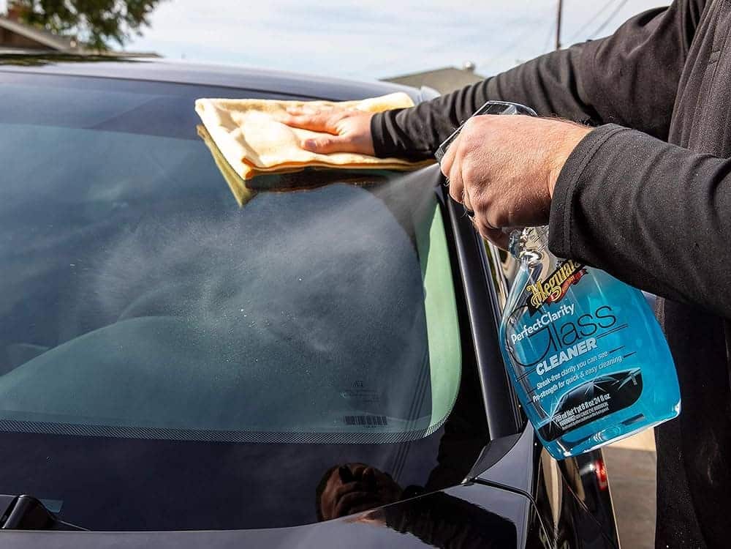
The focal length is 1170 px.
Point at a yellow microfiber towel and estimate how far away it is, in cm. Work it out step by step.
Position in the image: (281, 140)
Edge pixels: (206, 127), (430, 160)
Size in pixels = √((430 − 206)² + (160 − 127)²) = 226 px
True size ≈ 22.7 cm
Depth = focal length × true size ÷ size in pixels = 1170 × 22.7 ÷ 226 = 117.5 cm
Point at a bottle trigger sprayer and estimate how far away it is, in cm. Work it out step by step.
Position in the image: (579, 345)
Edge pixels: (476, 113), (623, 435)
Size in pixels = √((623 − 476)² + (435 − 113)²) = 354 px
True size ≈ 27.8 cm
Depth = focal length × true size ÷ size in pixels = 1170 × 27.8 ÷ 354 = 91.9 cm
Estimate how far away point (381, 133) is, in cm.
117.9
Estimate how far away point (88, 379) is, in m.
0.954
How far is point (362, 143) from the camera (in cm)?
118.2
